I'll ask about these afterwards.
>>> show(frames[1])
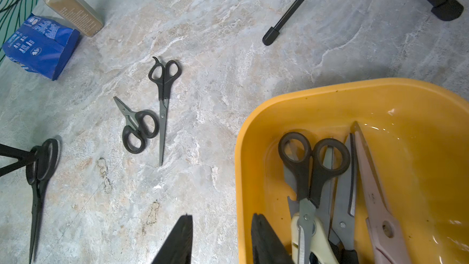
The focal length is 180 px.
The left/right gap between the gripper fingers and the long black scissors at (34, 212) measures 287 mm to the left.
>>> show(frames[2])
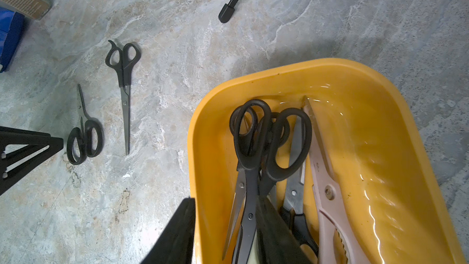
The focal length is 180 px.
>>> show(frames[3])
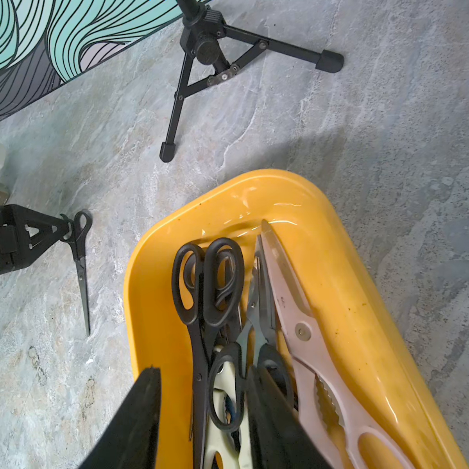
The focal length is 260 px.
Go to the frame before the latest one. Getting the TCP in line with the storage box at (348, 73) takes 96 mm to the right and 48 mm up.
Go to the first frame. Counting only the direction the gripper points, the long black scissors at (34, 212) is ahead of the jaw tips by 127 mm.
